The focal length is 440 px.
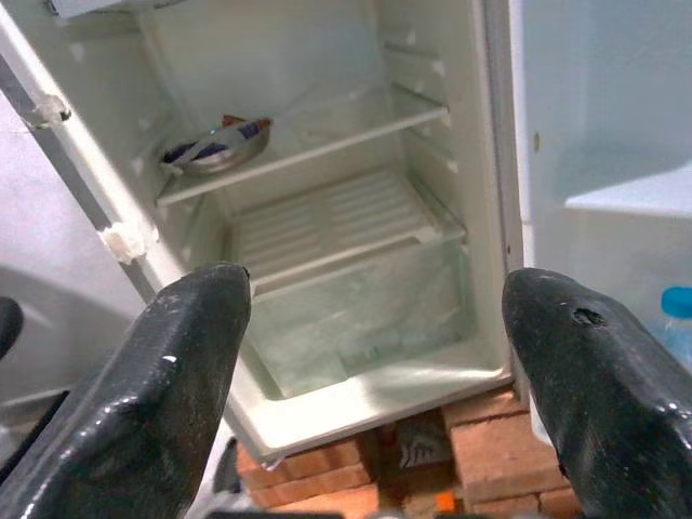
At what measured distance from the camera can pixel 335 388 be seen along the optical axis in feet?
2.48

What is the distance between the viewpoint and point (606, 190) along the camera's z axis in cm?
36.1

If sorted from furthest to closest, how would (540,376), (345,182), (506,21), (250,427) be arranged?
(345,182) > (250,427) > (506,21) > (540,376)

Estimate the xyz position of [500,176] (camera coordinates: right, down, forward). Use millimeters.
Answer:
(161, -92, 477)

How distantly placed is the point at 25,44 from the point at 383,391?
637mm

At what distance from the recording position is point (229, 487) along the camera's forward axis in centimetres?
92.3

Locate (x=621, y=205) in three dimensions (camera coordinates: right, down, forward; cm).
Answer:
(22.5, -4.7, 36.5)

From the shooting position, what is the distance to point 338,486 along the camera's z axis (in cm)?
79.4

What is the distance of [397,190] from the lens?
0.73 m

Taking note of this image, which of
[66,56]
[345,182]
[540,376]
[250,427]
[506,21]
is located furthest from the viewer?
[345,182]

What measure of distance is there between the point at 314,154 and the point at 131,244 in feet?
0.78

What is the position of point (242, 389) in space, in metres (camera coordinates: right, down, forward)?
(-0.167, 0.196, 0.664)

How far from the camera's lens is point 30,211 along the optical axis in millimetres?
891

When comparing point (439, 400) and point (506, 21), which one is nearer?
point (506, 21)

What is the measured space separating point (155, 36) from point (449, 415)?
760 mm

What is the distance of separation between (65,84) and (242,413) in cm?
47.4

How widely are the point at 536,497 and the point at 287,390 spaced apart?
0.42 m

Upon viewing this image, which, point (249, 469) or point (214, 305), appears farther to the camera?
point (249, 469)

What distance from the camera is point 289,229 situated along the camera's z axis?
2.360ft

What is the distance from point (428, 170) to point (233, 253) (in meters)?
0.34

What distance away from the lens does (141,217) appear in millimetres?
506

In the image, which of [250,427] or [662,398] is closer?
[662,398]

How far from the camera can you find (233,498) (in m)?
0.90
